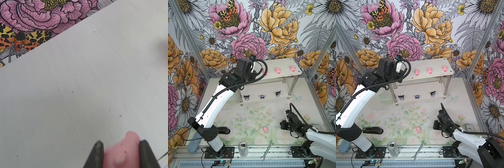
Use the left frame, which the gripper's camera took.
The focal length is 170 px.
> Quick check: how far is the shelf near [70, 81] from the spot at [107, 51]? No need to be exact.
about 2 inches
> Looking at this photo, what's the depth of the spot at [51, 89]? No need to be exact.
about 8 inches
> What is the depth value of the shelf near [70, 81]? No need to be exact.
about 8 inches
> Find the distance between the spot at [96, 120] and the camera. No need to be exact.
about 7 inches
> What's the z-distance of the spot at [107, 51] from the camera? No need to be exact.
about 8 inches
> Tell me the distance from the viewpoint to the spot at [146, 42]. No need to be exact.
about 8 inches
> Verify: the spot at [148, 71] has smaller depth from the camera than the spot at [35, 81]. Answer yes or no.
yes
